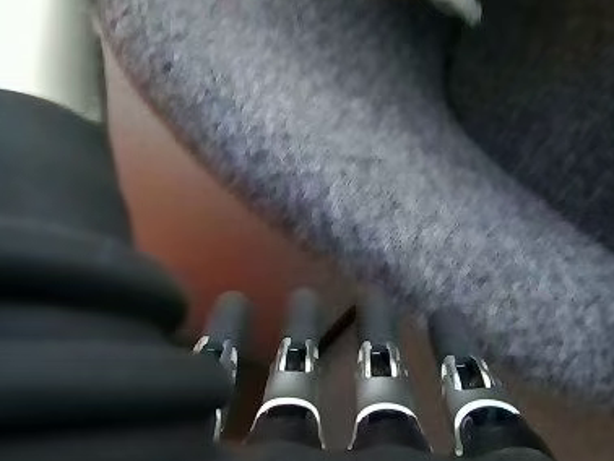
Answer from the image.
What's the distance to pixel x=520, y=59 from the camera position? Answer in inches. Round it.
Its depth is about 18 inches.
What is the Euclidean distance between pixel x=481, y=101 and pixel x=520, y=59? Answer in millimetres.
Around 50 millimetres, point to point.
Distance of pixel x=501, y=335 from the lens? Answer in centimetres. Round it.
Looks like 25 centimetres.
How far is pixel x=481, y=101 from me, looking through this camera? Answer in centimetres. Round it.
Estimated at 49 centimetres.
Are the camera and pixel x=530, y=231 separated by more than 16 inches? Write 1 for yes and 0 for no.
0
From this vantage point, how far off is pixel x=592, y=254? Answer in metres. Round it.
I'd estimate 0.31 metres.
